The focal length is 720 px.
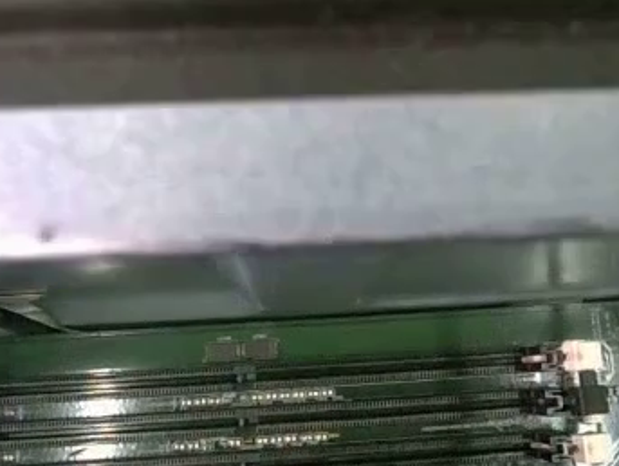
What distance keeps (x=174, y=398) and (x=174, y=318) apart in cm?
1.9

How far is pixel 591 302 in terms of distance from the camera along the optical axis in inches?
7.20

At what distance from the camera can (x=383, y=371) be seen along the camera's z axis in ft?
0.583

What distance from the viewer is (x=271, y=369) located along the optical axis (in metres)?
0.178

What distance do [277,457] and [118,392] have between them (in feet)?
0.138

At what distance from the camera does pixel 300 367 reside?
178mm

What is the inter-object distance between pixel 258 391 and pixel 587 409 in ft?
0.255

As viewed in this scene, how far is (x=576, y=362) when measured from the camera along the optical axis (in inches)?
6.41

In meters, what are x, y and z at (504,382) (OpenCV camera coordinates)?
(0.049, 0.037, 0.176)

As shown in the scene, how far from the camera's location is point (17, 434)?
0.173m

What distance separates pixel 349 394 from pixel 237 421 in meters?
0.028

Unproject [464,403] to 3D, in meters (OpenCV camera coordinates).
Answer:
(0.039, 0.042, 0.176)

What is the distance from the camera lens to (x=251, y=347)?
0.587ft

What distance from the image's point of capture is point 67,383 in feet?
0.580

